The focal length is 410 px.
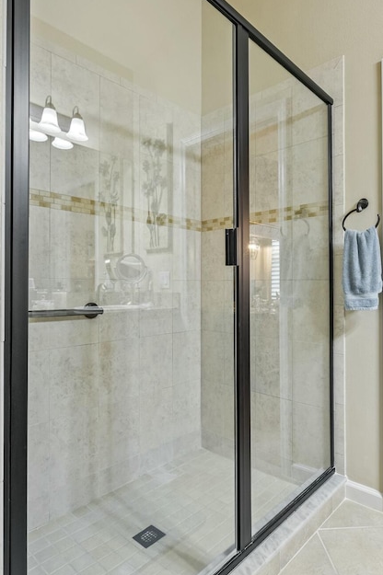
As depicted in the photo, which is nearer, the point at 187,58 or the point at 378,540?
the point at 378,540

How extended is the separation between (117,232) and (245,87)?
0.80 meters

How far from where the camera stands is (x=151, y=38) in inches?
79.9

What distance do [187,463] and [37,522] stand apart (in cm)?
90

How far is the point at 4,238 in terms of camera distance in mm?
814

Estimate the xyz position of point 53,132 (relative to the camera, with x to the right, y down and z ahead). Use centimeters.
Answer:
(-51, -58, 155)

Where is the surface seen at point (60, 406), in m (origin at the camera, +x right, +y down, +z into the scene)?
(-0.49, 0.44, 1.61)

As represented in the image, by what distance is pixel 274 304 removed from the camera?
180 cm

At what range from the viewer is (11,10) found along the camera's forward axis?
2.74 ft

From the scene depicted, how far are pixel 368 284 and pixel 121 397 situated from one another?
1216 mm

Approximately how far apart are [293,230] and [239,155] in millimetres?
490

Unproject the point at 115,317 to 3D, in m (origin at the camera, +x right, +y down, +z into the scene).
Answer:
(-0.33, 0.13, 1.87)

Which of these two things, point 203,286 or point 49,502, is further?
point 203,286

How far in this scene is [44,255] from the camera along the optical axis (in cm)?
143

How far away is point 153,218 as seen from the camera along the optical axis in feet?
6.44

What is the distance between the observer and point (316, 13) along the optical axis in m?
2.03

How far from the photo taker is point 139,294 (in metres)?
1.94

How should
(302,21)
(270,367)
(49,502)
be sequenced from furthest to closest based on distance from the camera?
(302,21), (270,367), (49,502)

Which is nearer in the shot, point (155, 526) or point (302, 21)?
point (155, 526)

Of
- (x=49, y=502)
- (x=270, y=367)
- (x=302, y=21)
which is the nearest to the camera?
(x=49, y=502)

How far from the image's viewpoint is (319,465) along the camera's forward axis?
1.97 m

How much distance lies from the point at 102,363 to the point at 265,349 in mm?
713

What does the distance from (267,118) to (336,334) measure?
1.07 meters
